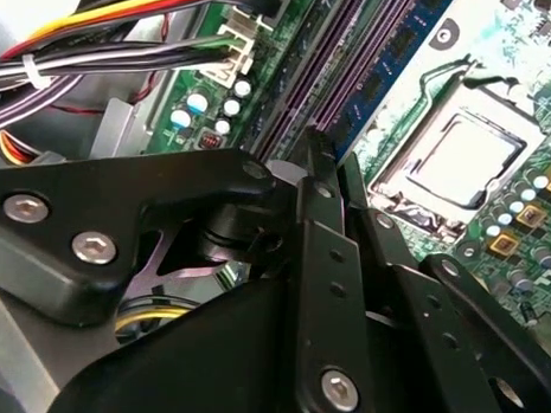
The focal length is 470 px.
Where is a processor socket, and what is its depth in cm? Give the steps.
Position in the image: (460, 155)
Opposite edges: (409, 222), (505, 100)
Size in the image = sqrt((505 - 409)**2 + (222 - 100)**2) = 155 px
Actual size ~ 6.5 cm
Depth = focal length * actual size / size in the image = 470 * 6.5 / 155 = 19.7 cm
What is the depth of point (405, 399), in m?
0.079
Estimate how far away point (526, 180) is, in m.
0.201
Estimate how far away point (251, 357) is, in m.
0.073
